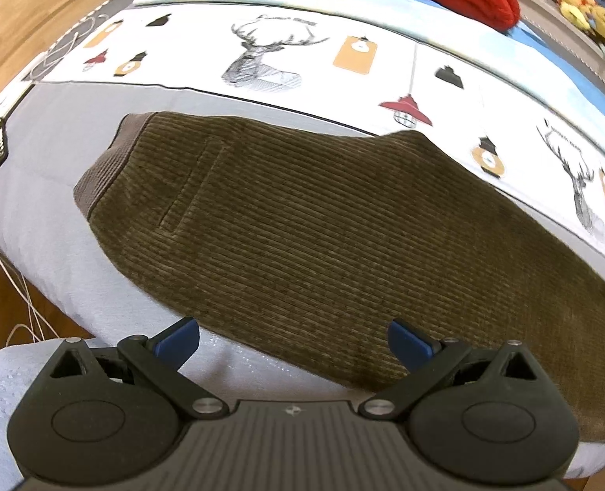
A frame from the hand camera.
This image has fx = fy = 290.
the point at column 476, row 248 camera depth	28 cm.
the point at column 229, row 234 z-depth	27 cm.
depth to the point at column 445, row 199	30 cm.
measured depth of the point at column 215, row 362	25 cm.
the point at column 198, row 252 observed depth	26 cm.
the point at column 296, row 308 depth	26 cm.
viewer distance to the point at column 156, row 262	25 cm.
